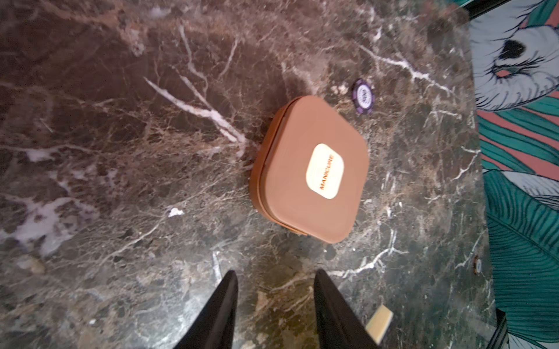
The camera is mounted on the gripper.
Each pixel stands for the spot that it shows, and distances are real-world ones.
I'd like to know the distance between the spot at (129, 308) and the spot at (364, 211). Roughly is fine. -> About 237 mm apart.
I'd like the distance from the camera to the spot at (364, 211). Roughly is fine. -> I'd estimate 242 mm.
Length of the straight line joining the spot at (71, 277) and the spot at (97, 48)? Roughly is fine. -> Best guess: 128 mm.
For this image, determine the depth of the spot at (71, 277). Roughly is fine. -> Estimated at 111 mm.
